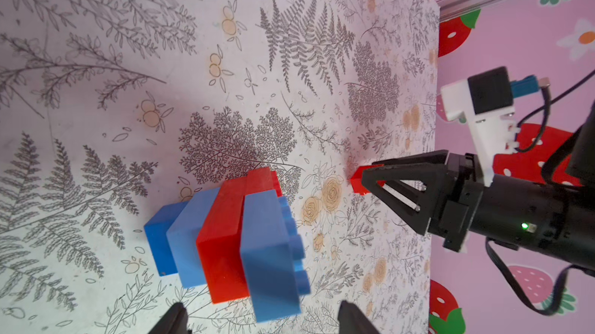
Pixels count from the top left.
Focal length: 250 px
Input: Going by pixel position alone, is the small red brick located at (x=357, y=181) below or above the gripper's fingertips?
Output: above
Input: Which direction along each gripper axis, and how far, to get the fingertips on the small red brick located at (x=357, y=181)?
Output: 4.5 inches right, 2.7 inches down, 8.5 inches forward
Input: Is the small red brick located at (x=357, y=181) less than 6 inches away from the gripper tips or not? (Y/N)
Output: N
